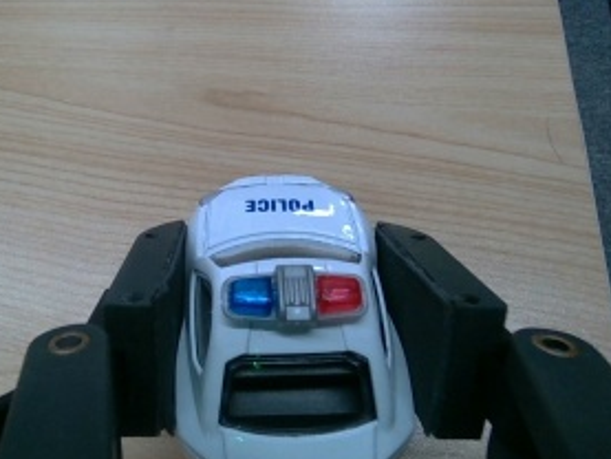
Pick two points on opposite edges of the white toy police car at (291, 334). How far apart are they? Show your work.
Real size ≈ 3.8 cm
Edge pixels: (181, 334), (395, 334)
Size in pixels = 395 - 181 = 214 px
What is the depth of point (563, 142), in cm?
14.4
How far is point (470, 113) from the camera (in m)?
0.151
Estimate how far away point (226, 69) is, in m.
0.165
